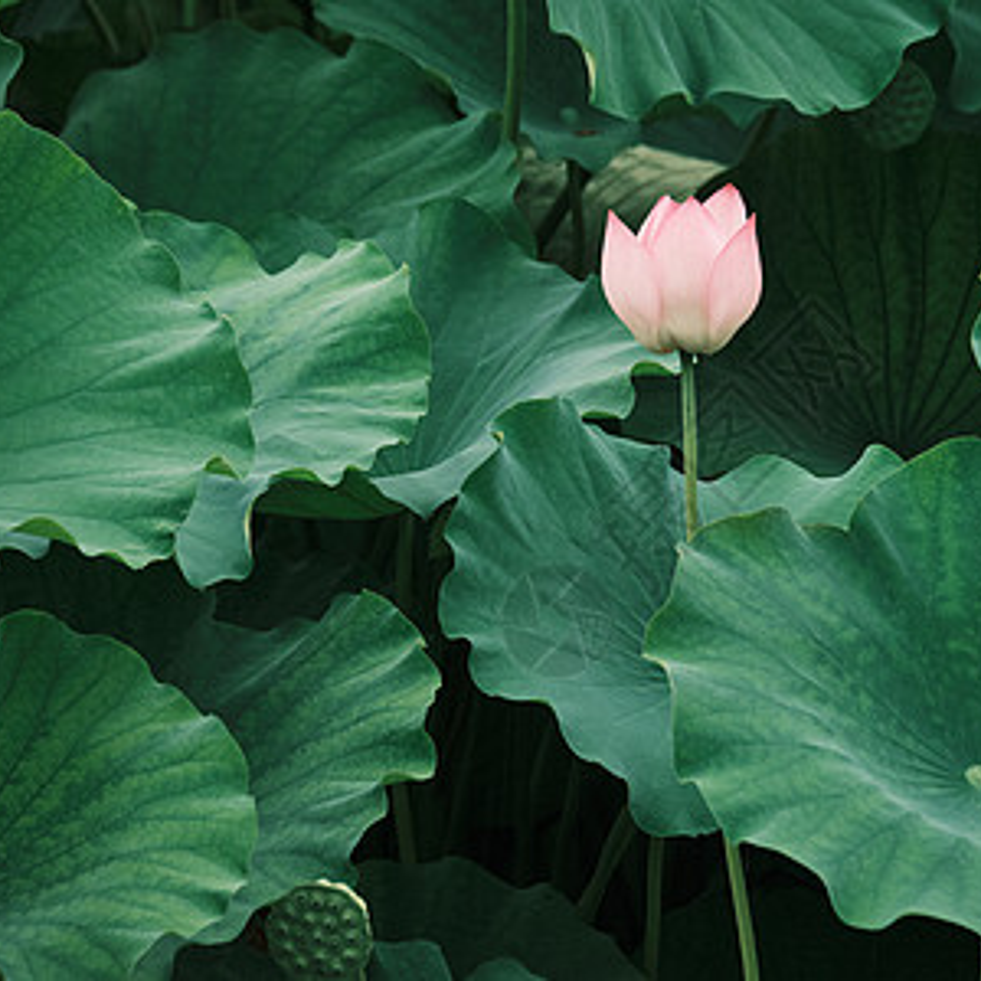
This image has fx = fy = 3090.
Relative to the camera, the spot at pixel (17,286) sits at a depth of 2.31 meters.
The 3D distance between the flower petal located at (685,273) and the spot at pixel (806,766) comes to 0.35 meters.
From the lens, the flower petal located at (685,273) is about 2.17 meters away.
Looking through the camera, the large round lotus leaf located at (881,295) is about 3.11 meters away.
